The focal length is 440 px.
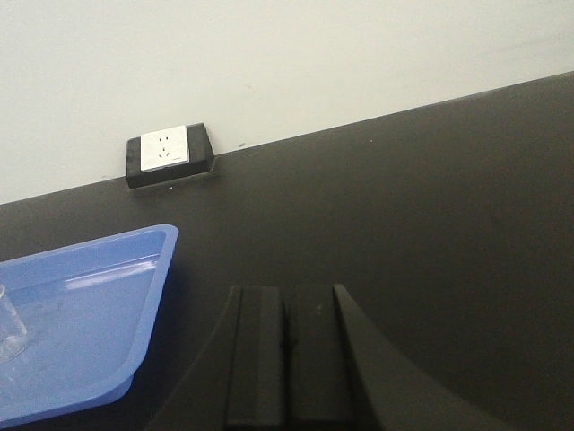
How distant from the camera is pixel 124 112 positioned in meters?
0.825

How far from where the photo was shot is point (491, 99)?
2.478ft

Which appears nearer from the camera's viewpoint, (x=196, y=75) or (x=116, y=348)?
(x=116, y=348)

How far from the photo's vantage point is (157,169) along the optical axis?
759mm

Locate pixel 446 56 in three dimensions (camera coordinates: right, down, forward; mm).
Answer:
(290, -264, 813)

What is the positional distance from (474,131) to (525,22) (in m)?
0.298

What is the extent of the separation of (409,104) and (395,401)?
2.733 feet

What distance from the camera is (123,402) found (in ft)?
1.097

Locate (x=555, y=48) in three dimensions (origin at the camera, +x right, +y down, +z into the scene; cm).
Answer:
(49.1, -27.9, 81.5)

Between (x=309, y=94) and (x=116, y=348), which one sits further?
(x=309, y=94)

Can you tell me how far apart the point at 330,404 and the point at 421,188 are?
1.588 feet

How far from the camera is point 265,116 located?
841 millimetres

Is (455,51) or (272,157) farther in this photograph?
(455,51)

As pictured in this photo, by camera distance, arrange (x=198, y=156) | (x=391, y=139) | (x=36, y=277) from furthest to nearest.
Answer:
(x=198, y=156)
(x=391, y=139)
(x=36, y=277)

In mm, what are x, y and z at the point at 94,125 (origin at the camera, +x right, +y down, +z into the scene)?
(-357, -141, 831)

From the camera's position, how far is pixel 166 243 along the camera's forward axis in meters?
0.476

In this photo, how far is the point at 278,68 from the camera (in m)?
0.806

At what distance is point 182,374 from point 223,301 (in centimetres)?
8.9

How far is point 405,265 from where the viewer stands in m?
0.407

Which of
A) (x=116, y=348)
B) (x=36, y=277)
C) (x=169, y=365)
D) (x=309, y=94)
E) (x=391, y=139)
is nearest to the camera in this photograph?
(x=169, y=365)

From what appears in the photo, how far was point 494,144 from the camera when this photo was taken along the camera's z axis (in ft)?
1.975

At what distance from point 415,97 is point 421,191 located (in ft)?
1.224

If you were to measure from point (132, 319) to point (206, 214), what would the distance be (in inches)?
7.19
